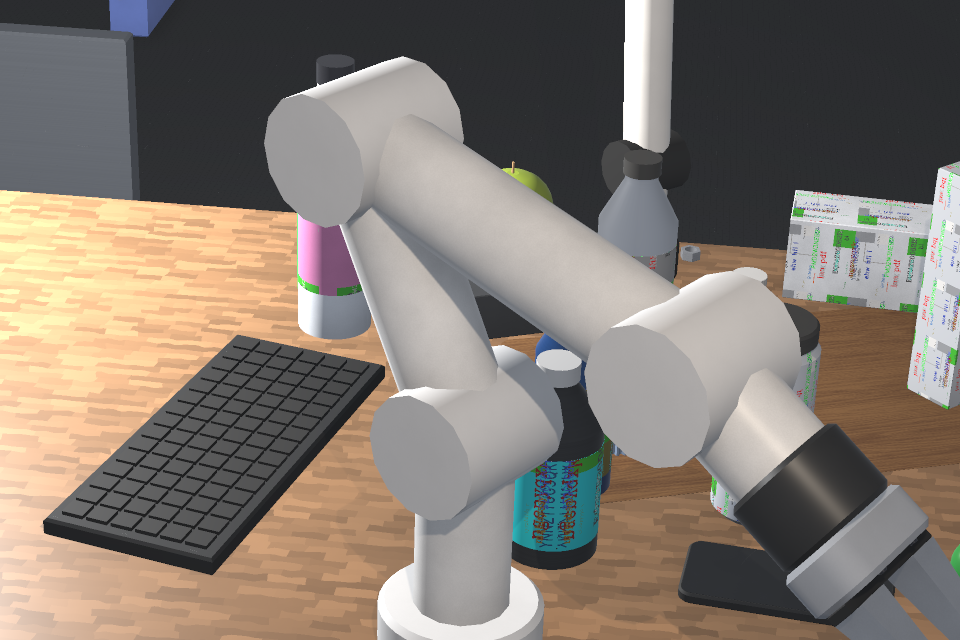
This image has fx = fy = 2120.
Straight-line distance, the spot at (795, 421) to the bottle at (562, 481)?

A string stretched from the spot at (795, 421) to the bottle at (562, 481) would measure 33 cm.

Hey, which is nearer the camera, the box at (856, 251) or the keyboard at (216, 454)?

Looking at the box at (856, 251) and the keyboard at (216, 454), what sits nearer the lens is the keyboard.

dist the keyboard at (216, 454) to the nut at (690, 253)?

The keyboard at (216, 454) and the nut at (690, 253) are 54 cm apart.

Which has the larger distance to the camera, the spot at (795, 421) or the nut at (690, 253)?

Seen from the camera, of the spot at (795, 421) and the nut at (690, 253) the further one is the nut at (690, 253).

